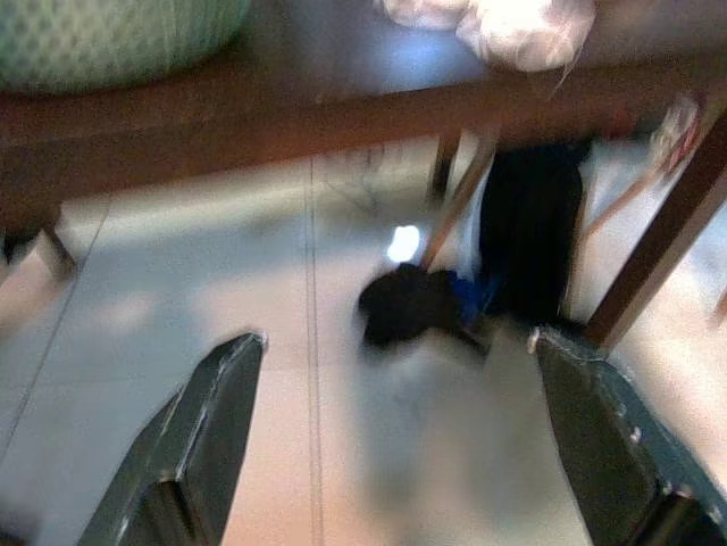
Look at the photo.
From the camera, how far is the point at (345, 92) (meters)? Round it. About 0.30 m.
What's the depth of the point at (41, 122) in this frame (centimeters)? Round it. About 27 cm.
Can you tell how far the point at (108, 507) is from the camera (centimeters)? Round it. About 6 cm.
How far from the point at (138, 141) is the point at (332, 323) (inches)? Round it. About 33 in.
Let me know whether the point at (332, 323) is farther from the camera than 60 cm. Yes.
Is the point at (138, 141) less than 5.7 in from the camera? No.
